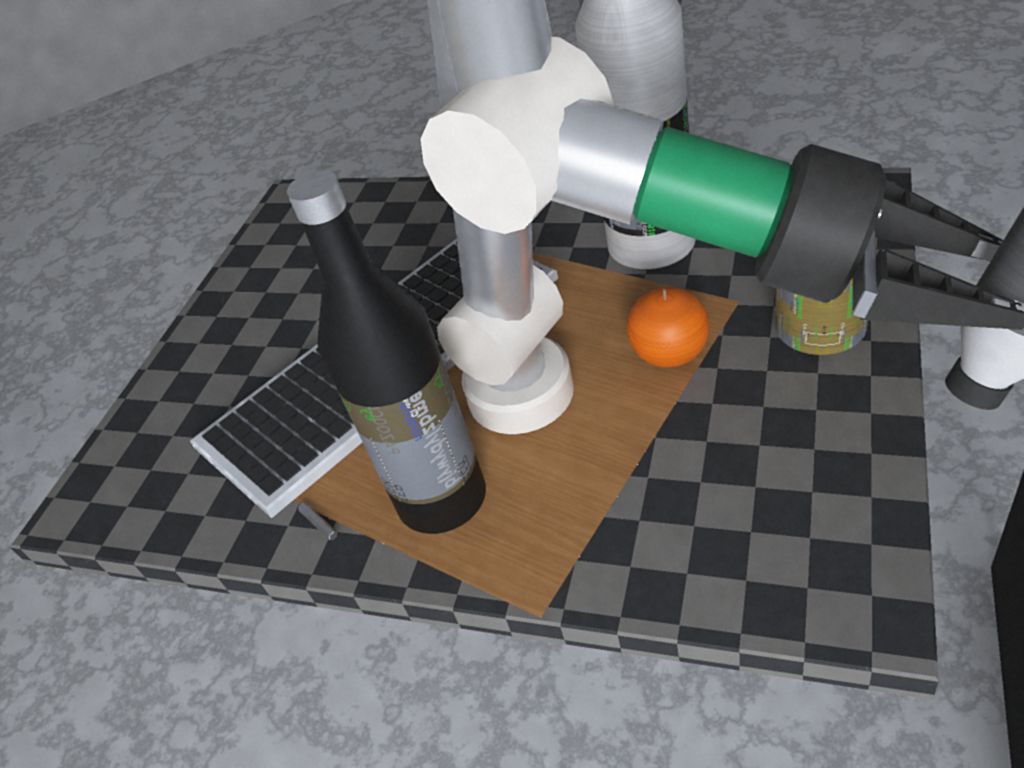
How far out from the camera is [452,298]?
0.878 m

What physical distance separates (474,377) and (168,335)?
0.403 metres

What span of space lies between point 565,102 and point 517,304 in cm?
24.7

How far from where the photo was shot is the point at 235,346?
3.021 ft

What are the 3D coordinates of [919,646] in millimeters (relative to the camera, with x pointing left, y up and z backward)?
(-259, -167, -572)

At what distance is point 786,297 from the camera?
730 mm

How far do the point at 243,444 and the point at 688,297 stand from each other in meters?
0.408

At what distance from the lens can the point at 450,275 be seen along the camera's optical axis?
909mm

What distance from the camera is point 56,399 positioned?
2.093 meters

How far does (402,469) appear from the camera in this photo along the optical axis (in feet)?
2.130

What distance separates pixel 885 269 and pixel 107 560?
0.650 metres

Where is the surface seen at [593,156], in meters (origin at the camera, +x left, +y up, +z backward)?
(-0.040, 0.112, -0.443)

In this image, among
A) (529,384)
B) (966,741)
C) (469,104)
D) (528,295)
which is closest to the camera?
(469,104)

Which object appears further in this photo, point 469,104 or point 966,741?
point 966,741

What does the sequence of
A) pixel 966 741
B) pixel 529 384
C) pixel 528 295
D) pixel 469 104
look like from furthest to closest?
1. pixel 966 741
2. pixel 529 384
3. pixel 528 295
4. pixel 469 104

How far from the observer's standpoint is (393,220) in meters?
1.024

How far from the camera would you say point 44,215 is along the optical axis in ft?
8.935

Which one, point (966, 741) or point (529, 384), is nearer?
point (529, 384)

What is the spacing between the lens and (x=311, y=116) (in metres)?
2.832

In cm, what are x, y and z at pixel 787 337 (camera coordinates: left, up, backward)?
(-23.3, 3.9, -75.9)

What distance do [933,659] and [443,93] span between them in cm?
46.6

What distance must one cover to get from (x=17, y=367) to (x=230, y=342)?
1.583 m

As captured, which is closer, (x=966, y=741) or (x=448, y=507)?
(x=448, y=507)
